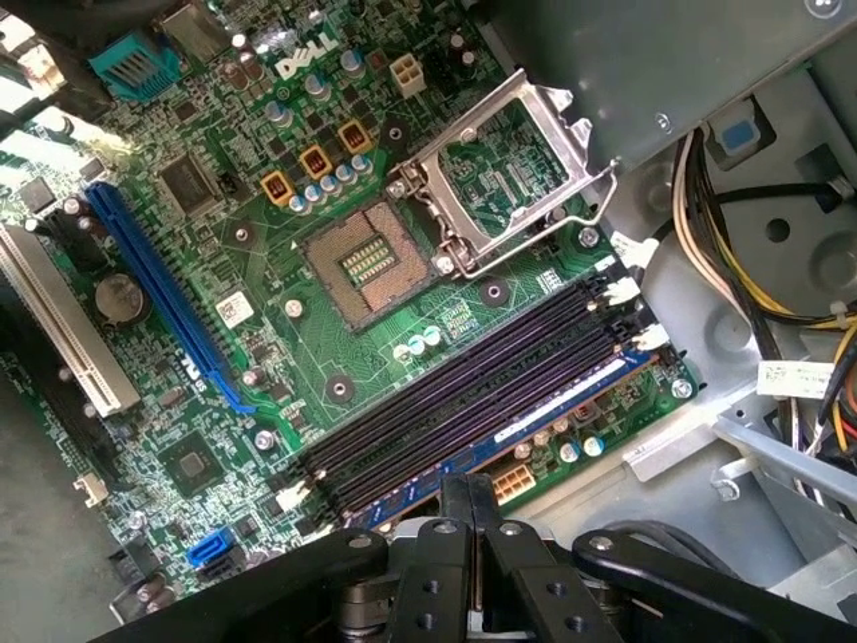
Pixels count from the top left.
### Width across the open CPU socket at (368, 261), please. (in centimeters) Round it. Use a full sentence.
The open CPU socket at (368, 261) is approximately 4 centimeters in width.

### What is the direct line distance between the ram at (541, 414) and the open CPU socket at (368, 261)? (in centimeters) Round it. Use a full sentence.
A straight line from the ram at (541, 414) to the open CPU socket at (368, 261) would be 9 centimeters long.

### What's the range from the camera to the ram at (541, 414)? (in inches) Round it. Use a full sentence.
The ram at (541, 414) has a depth from the camera of 8 inches.

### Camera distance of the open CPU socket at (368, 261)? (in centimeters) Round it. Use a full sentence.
Measured from the camera, the open CPU socket at (368, 261) is 22 centimeters away.

